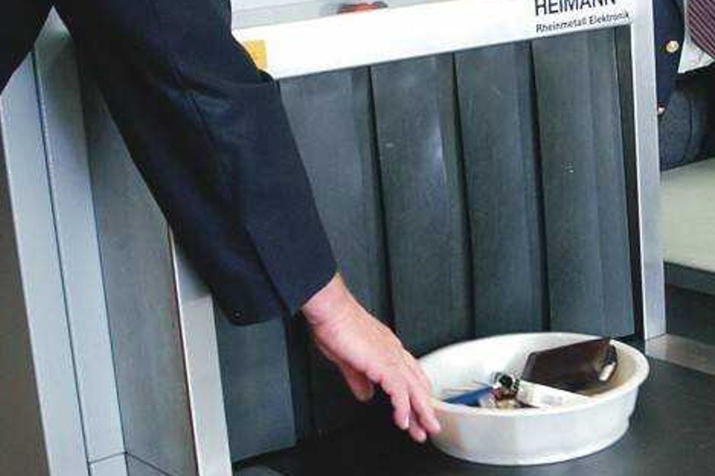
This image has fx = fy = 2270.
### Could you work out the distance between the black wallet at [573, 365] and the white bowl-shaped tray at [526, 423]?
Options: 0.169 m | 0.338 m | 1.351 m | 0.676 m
0.169 m

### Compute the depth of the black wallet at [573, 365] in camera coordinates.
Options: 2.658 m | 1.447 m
2.658 m

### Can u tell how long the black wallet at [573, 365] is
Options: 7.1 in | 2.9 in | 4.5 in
4.5 in

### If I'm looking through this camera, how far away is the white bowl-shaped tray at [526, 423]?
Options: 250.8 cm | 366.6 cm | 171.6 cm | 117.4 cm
250.8 cm

